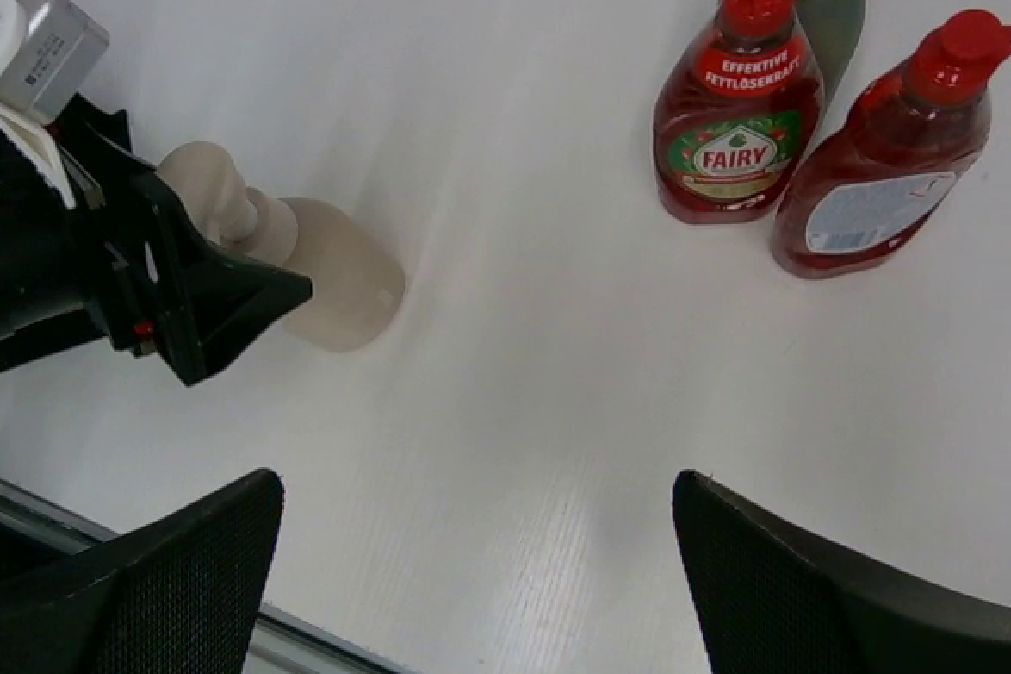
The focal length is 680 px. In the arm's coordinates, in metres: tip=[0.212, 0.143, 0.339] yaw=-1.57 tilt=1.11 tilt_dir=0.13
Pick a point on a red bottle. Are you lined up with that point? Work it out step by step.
Red bottle: at (913, 133)
Spot straight below the gripper: (606, 514)
Offset right in the image: about 0.156 m
Offset up in the image: about 0.158 m
Image right, in the arm's axes = (cos(yaw), sin(yaw)) = (cos(-1.57), sin(-1.57)) = (0.001, -1.000)
Image up, in the arm's axes = (-sin(yaw), cos(yaw)) = (1.000, 0.001)
Move = offset right * image right + offset up * image up = 0.156 * (0.001, -1.000) + 0.158 * (1.000, 0.001) = (0.158, -0.156) m
Goal = tip + move = (0.212, 0.143) + (0.158, -0.156) = (0.370, -0.013) m
Distance to move = sqrt(0.158^2 + (-0.156)^2) = 0.222 m
Lined up (within 0.02 m)? 0.222 >= 0.02, so no
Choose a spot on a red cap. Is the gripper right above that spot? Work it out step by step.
Red cap: at (951, 68)
Spot straight below the gripper: (606, 514)
Offset right in the image: about 0.157 m
Offset up in the image: about 0.161 m
Image right, in the arm's axes = (cos(yaw), sin(yaw)) = (cos(-1.57), sin(-1.57)) = (0.001, -1.000)
Image up, in the arm's axes = (-sin(yaw), cos(yaw)) = (1.000, 0.001)
Move = offset right * image right + offset up * image up = 0.157 * (0.001, -1.000) + 0.161 * (1.000, 0.001) = (0.161, -0.157) m
Goal = tip + move = (0.212, 0.143) + (0.161, -0.157) = (0.373, -0.014) m
Distance to move = sqrt(0.161^2 + (-0.157)^2) = 0.225 m
Lined up (within 0.02 m)? 0.225 >= 0.02, so no
